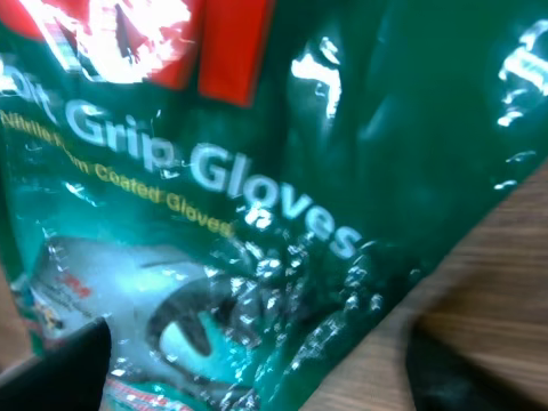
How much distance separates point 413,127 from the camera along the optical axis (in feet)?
0.215

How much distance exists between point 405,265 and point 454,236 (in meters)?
0.011

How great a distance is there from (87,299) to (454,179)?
0.393 feet

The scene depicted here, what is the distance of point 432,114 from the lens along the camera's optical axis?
64 millimetres

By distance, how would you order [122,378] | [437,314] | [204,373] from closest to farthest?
[437,314] → [204,373] → [122,378]

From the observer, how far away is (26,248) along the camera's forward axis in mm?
120

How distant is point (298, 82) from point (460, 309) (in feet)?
0.213

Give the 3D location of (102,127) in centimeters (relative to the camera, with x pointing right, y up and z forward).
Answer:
(-4.1, 1.9, 8.6)

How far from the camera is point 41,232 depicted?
4.48 inches

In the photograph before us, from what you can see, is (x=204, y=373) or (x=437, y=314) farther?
(x=204, y=373)

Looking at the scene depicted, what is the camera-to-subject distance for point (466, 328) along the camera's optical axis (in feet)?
0.300

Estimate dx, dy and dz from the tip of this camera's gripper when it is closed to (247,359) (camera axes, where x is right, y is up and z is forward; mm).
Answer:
(-4, -11, 15)

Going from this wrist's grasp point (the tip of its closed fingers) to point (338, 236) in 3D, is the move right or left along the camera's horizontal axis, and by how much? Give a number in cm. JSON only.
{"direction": "right", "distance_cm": 1.8}

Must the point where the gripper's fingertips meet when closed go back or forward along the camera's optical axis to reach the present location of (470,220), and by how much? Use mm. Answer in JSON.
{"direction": "back", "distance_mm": 21}

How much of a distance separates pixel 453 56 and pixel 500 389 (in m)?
0.055

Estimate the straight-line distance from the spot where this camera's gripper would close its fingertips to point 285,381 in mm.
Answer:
25

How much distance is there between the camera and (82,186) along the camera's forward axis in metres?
0.098

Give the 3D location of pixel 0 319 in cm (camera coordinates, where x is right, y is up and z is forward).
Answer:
(-20.9, -8.7, 27.2)

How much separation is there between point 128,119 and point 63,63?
20 mm

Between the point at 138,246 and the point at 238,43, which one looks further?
the point at 138,246

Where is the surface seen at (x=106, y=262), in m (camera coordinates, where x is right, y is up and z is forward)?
(-0.052, -0.017, 0.112)

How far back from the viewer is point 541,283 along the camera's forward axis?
0.253ft

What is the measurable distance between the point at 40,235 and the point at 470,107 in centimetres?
12.2

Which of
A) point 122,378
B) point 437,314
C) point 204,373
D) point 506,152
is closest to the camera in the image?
point 506,152

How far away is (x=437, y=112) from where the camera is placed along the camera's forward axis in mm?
63

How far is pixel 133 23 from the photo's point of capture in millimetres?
74

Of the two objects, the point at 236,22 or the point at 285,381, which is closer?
the point at 236,22
